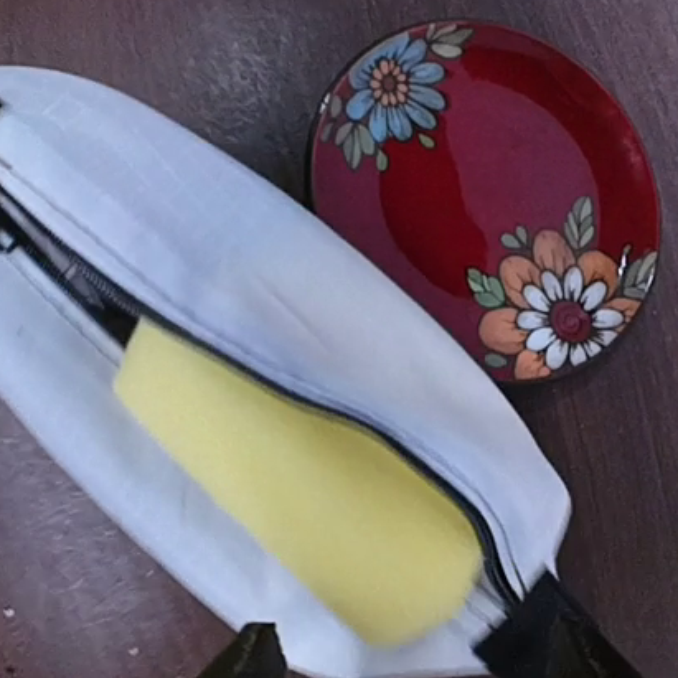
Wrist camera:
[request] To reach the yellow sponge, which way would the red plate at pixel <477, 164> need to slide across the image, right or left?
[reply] left
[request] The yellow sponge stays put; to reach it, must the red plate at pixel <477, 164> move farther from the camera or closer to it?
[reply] closer
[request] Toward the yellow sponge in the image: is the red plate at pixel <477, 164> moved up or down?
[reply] down
